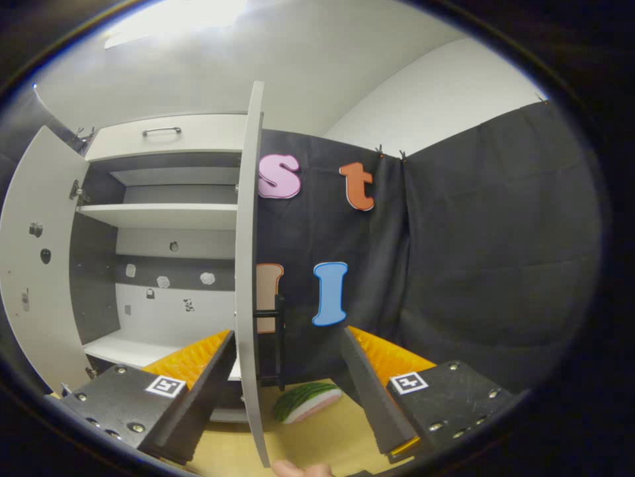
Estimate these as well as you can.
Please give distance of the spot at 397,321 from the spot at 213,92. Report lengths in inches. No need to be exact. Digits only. 90
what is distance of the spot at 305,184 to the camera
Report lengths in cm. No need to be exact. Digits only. 89
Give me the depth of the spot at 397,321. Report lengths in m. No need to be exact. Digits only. 0.94
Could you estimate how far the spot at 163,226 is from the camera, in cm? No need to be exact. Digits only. 56
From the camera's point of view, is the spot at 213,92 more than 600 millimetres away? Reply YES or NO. YES
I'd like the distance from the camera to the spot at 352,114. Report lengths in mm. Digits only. 1697
